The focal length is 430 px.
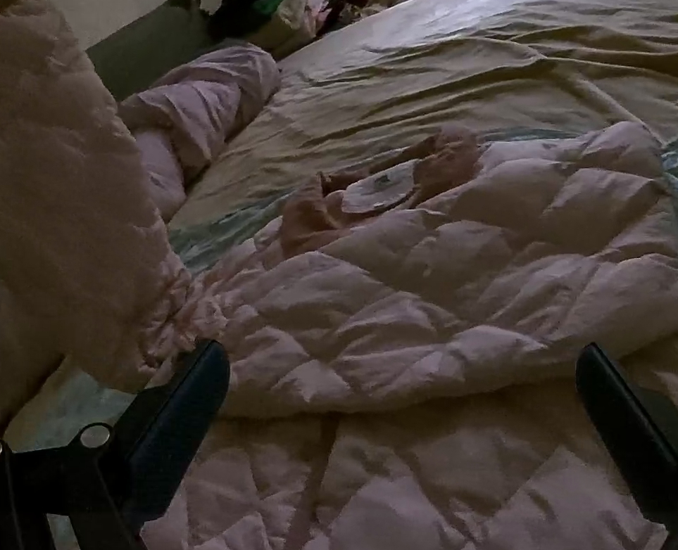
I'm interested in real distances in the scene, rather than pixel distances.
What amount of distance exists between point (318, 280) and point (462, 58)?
0.522 metres

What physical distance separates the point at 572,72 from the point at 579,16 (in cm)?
22.3

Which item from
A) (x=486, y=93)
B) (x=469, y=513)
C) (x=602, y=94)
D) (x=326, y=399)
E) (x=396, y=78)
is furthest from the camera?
(x=396, y=78)

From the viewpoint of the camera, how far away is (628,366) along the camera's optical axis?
18.0 cm

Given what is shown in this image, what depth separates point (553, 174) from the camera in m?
0.272

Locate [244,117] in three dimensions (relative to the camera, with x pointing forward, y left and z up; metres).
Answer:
(1.130, 0.273, 0.428)

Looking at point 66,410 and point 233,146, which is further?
point 233,146

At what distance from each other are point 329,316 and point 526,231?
0.501 ft

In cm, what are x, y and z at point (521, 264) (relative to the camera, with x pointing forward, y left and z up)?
(25.9, -11.6, 0.5)

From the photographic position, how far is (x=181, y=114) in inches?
36.86

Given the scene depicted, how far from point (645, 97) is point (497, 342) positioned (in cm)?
33.4

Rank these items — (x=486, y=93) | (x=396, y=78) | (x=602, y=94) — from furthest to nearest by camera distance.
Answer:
(x=396, y=78) > (x=486, y=93) > (x=602, y=94)

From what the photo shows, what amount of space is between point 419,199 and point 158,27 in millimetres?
1896

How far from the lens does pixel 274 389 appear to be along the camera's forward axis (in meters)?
0.295

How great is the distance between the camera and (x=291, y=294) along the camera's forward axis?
0.354m

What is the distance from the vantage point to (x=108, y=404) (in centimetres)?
53.2

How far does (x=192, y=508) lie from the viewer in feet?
0.911

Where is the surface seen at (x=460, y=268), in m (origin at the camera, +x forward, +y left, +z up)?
(0.283, -0.081, 0.004)

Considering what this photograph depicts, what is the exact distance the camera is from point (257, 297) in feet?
1.268

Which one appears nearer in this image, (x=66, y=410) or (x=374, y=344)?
(x=374, y=344)

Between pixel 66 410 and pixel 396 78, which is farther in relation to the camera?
pixel 396 78

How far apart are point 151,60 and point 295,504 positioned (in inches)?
73.82

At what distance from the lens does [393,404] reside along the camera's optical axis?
248 millimetres
